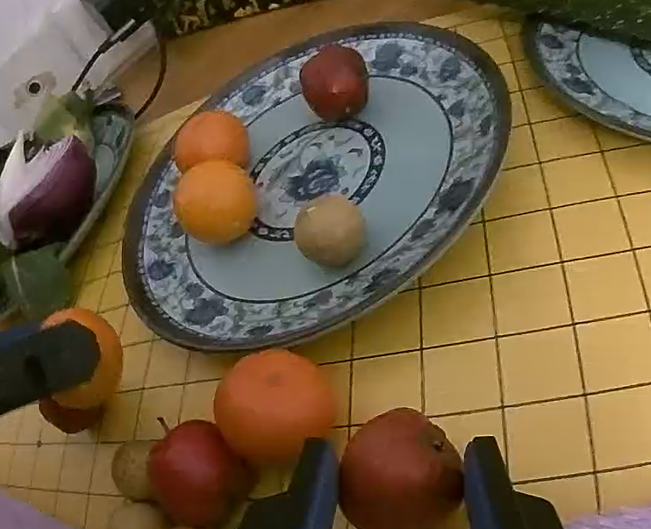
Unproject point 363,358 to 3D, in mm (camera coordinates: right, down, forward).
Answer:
(12, 30, 170)

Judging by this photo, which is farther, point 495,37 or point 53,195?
point 53,195

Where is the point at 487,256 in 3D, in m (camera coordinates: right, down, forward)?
(0.053, -0.003, 0.171)

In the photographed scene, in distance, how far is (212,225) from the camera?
0.206 m

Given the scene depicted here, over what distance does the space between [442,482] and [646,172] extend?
0.415 feet

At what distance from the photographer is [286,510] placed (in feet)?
0.292

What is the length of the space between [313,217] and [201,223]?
0.054 metres

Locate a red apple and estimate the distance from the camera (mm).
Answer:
(399, 472), 113 mm

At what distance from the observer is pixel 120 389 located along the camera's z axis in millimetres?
215

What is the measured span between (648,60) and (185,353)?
0.224 m

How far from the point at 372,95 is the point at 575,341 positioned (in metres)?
0.147

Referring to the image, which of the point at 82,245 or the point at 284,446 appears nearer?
the point at 284,446

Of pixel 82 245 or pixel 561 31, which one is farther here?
pixel 82 245

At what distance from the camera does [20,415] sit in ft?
0.798

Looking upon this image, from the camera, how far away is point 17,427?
0.785 ft

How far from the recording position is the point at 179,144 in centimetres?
23.4

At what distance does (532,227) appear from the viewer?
169mm

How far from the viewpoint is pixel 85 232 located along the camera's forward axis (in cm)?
27.2
